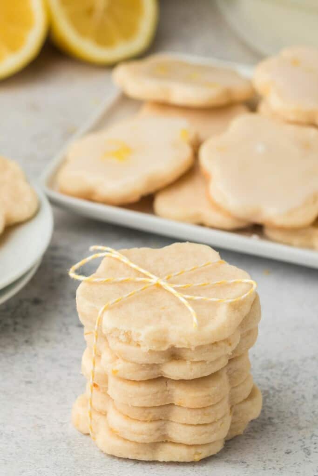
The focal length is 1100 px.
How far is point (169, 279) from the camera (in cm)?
39.0
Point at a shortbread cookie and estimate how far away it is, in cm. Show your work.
Pixel: (160, 447)
Edge pixels: (79, 430), (258, 414)
Span in pixels = √((258 − 79)² + (430 − 414)²) = 180 px
Real span ≈ 6.4 cm
Distance from the camera = focal length × real span / span in pixels = 1100 × 6.4 / 180 = 39.1 cm
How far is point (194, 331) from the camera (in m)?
0.368
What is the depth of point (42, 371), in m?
0.448
